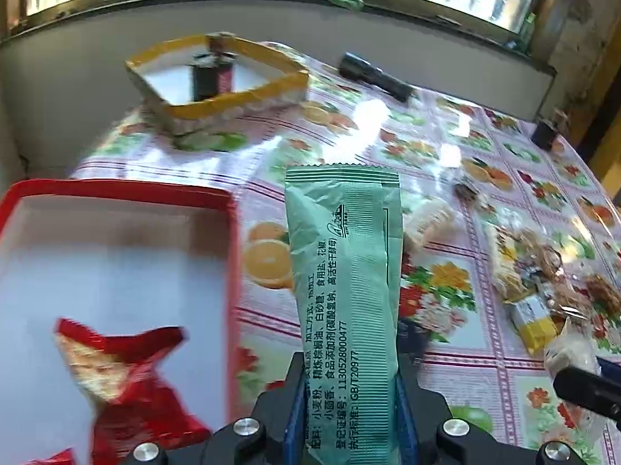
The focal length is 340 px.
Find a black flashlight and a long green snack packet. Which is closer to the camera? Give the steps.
Black flashlight: at (377, 74), depth ≈ 54.0 cm
Long green snack packet: at (348, 287), depth ≈ 11.1 cm
Compare the depths: 11.1 < 54.0
Closer: long green snack packet
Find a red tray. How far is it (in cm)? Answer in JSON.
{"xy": [95, 188], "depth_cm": 18.8}
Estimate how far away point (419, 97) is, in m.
0.581
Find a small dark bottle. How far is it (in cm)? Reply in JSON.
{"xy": [546, 130], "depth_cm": 55.9}
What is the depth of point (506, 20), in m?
1.048
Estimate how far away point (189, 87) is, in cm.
37.2
